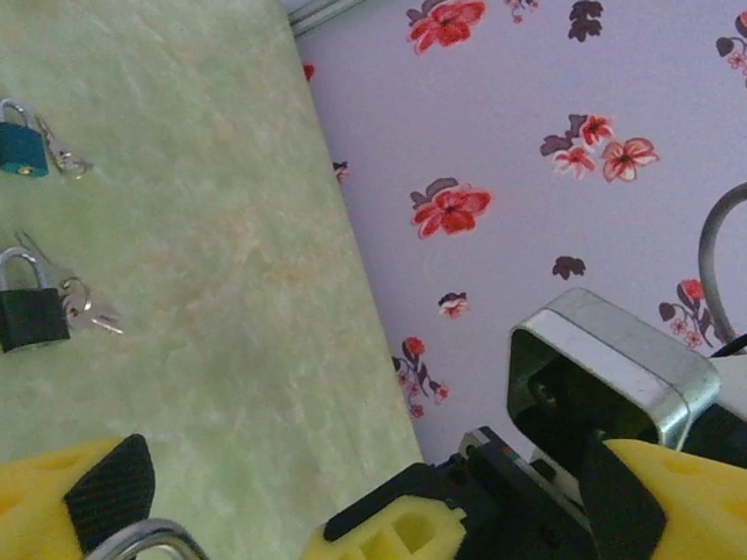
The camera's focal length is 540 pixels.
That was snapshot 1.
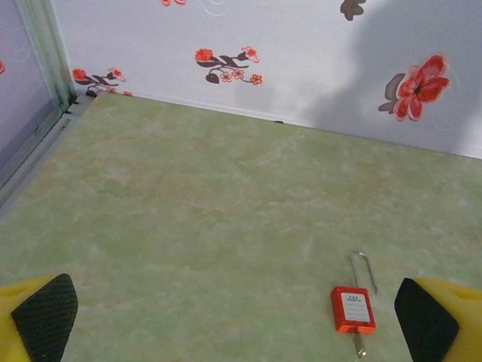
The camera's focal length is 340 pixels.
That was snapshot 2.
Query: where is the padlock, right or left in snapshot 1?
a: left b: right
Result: a: left
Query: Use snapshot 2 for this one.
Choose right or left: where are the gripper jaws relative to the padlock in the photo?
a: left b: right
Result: a: left
